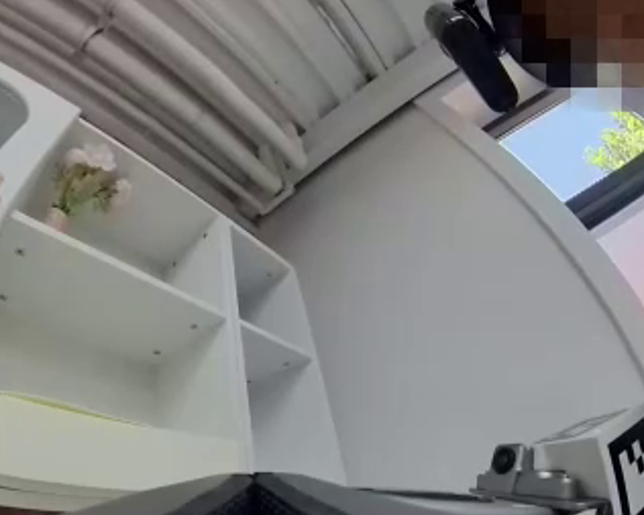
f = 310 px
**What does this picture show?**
It shows a tilted, upward view of a room with white shelves, flowers, ceiling pipes and a window, with parts of some equipment along the bottom edge.

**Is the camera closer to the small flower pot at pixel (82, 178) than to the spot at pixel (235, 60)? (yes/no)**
Yes

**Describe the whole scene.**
The view looks up at a tilt inside a room, with a white shelving unit on the left and pale pipes running along the ceiling. A pot of pale flowers stands on one shelf, and the others look mostly empty. On the right are a plain wall, a window showing blue sky and green leaves, and a small camera-like device beside a black-and-white patterned panel near the bottom corner.

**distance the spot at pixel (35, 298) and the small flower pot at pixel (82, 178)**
About 24.0 cm

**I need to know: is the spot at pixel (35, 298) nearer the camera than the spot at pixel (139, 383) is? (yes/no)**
Yes

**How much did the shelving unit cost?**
The photo doesn't show what it cost, so I can't tell.

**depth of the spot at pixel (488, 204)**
About 111.7 cm

